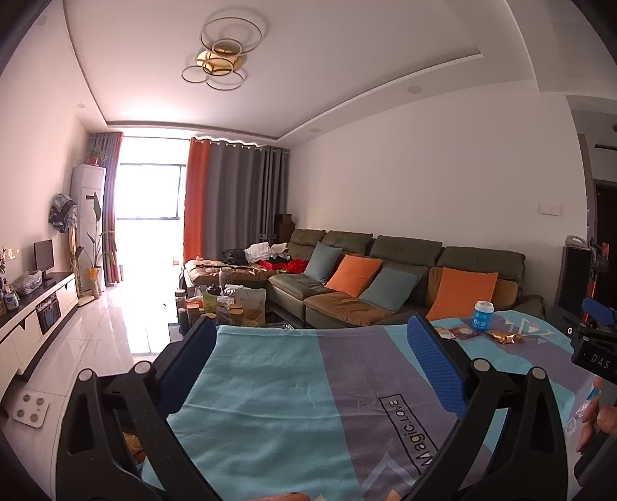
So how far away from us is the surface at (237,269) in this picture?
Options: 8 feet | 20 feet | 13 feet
8 feet
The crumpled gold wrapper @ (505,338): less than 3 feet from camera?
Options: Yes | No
Yes
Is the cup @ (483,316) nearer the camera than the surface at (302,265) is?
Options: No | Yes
Yes
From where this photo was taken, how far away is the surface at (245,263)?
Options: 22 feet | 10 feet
10 feet
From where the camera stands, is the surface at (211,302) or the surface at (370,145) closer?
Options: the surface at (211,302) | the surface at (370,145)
the surface at (211,302)
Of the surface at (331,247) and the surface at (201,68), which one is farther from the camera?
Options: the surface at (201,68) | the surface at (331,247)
the surface at (331,247)
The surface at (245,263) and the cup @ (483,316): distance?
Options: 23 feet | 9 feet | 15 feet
9 feet
